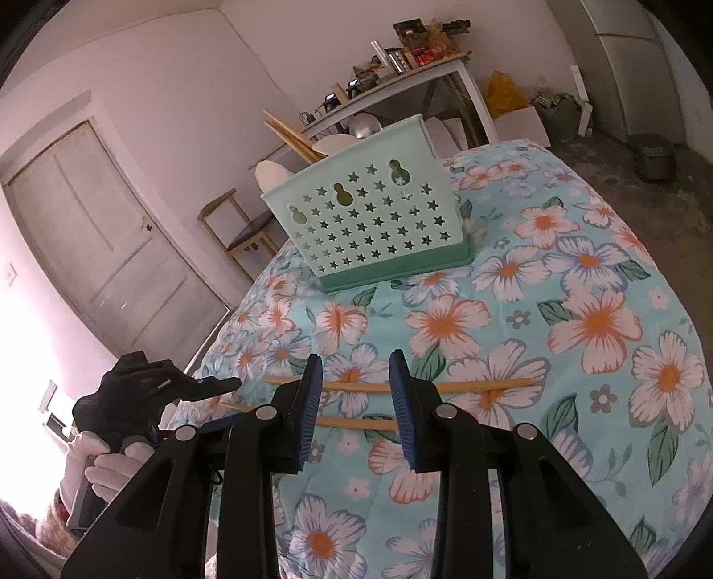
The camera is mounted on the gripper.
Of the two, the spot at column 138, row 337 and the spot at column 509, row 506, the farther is the spot at column 138, row 337.
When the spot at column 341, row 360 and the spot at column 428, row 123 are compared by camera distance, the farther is the spot at column 428, row 123.
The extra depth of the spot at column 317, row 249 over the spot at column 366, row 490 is 16.5 cm.
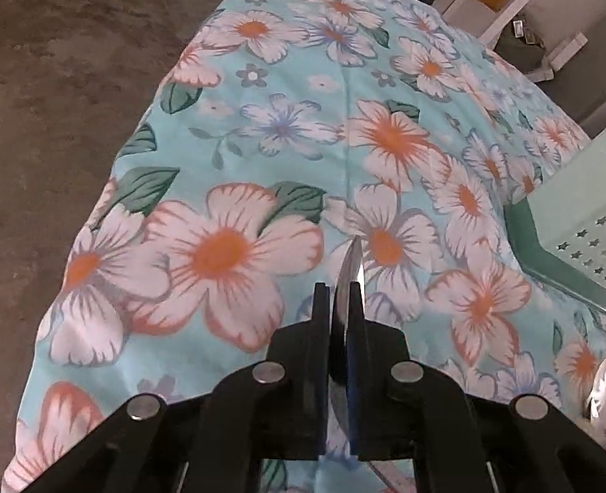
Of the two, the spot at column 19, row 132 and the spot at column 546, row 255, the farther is the spot at column 19, row 132.
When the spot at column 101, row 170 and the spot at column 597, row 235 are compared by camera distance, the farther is the spot at column 101, row 170.
